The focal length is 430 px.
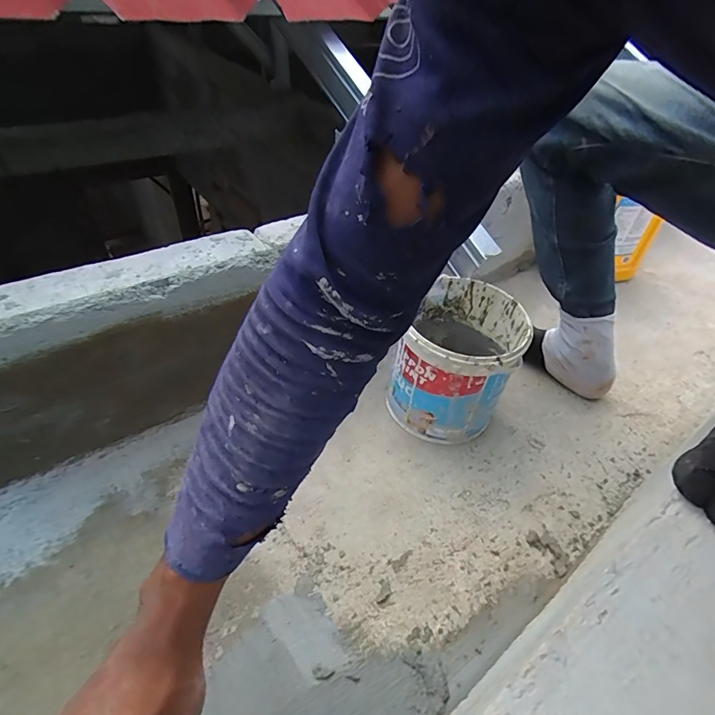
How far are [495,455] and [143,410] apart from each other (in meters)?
0.522

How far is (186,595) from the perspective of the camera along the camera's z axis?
10.97 inches

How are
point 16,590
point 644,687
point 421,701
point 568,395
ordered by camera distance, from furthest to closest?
1. point 568,395
2. point 16,590
3. point 421,701
4. point 644,687

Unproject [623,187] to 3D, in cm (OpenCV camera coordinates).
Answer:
(33.3, -21.2, 53.5)

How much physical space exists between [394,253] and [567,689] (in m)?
0.278

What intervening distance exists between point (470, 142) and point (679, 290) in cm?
114.7

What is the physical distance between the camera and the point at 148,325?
21.17 inches

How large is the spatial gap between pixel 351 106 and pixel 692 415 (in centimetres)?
83.1

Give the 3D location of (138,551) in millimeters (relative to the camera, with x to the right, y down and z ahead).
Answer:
(-262, 232, 514)

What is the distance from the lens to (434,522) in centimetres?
57.3

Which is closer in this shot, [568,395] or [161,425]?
[161,425]

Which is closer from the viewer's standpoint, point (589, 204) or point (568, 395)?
point (589, 204)

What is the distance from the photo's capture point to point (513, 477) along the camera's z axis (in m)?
0.633

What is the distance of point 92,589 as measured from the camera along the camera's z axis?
0.479 meters

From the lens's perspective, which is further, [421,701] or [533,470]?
[533,470]

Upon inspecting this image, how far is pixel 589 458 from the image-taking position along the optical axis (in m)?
0.668

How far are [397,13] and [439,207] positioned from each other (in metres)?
0.092

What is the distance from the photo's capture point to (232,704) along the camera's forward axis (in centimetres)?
41.4

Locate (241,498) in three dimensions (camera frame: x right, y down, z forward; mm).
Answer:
(-74, 90, 275)

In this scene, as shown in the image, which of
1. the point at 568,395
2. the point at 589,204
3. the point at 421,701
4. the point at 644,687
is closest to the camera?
the point at 644,687

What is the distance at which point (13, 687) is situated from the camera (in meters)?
0.407

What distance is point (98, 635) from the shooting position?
44.8 cm

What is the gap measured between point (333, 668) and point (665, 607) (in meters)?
0.317
